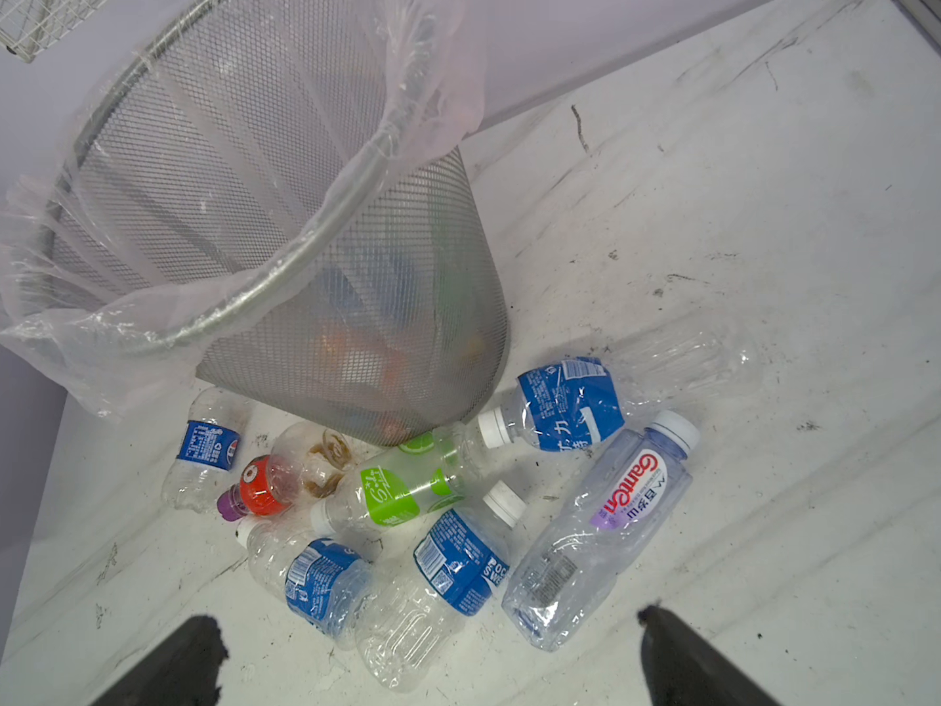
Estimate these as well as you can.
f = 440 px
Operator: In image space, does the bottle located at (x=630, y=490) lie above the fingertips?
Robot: Yes
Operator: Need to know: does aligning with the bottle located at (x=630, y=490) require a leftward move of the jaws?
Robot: No
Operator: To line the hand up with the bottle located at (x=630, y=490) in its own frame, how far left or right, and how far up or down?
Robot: 5.7 in right / 4.4 in down
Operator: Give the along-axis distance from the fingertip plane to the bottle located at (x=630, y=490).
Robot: 6.9 in
